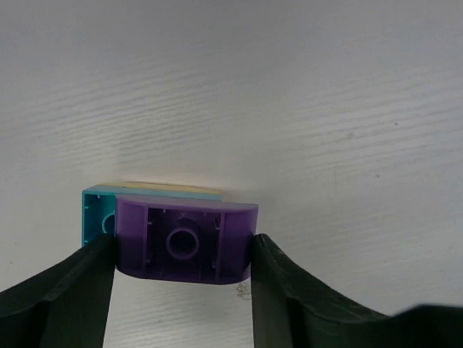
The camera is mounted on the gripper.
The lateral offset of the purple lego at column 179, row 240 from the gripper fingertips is 0.1 centimeters right.
